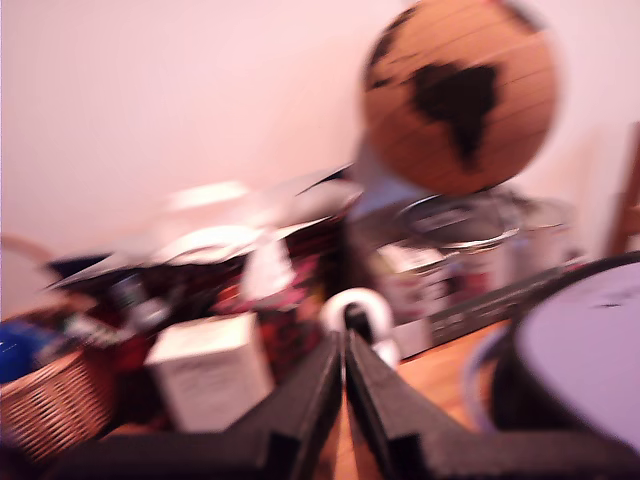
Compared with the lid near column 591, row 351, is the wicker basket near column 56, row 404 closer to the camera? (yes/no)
no

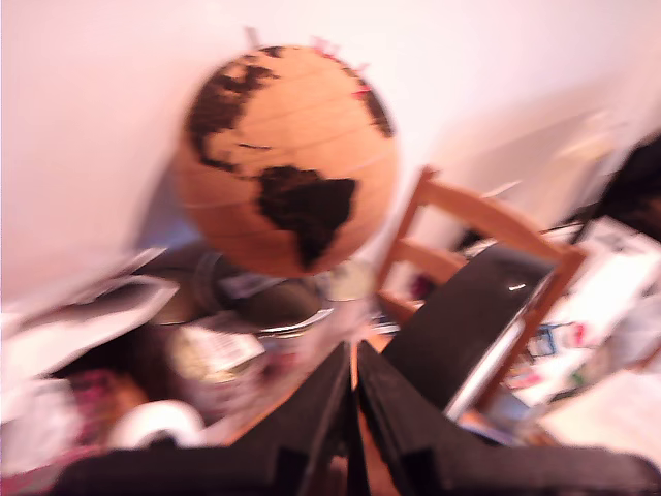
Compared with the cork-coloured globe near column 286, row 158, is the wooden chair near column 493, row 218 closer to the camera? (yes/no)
no

